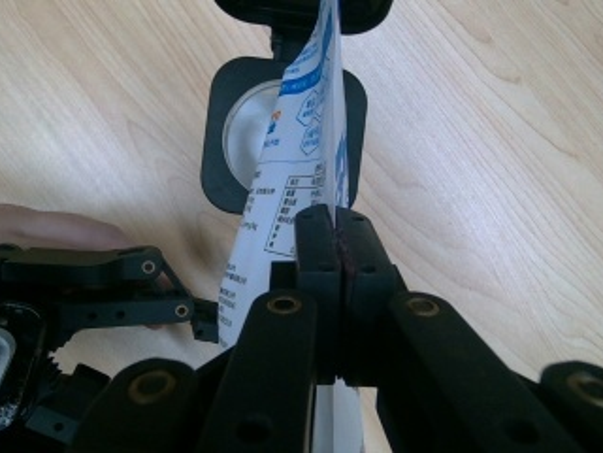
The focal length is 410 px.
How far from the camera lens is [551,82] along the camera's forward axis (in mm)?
276

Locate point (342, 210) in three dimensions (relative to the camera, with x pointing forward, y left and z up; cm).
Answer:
(11.8, -1.2, 0.5)

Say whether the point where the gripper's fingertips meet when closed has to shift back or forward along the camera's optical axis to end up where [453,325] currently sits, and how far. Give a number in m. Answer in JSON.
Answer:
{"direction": "back", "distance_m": 0.044}

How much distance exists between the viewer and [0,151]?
0.867 ft

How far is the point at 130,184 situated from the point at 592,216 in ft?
1.021

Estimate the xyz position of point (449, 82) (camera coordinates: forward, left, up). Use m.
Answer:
(0.274, -0.098, 0.096)

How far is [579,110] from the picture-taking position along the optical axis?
0.277 meters

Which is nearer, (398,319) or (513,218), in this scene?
(398,319)

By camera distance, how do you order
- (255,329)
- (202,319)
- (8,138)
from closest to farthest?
(255,329)
(202,319)
(8,138)

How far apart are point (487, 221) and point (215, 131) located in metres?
0.191

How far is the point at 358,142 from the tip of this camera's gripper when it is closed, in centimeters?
9.3

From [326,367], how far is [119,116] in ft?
0.799

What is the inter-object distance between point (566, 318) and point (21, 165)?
380 millimetres

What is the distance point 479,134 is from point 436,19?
82mm

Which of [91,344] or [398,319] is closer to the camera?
[398,319]

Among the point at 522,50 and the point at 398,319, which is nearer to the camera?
the point at 398,319

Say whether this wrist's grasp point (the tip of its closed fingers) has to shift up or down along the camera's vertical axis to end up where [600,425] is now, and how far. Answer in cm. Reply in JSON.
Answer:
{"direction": "down", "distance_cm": 1.8}

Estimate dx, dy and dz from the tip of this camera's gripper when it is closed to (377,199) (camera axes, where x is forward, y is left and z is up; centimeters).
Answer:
(16.1, -4.4, 2.5)

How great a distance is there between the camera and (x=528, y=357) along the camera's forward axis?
0.281m

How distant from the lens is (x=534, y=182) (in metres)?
0.278

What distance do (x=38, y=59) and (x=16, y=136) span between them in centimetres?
5.3

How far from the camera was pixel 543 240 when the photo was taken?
0.915 feet

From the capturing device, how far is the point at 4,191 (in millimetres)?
265

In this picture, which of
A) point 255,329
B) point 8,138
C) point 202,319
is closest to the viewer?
point 255,329

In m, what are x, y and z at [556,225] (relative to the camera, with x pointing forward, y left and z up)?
(0.279, -0.173, 0.001)

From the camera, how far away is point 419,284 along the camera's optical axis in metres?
0.276

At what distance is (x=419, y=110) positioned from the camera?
0.897ft
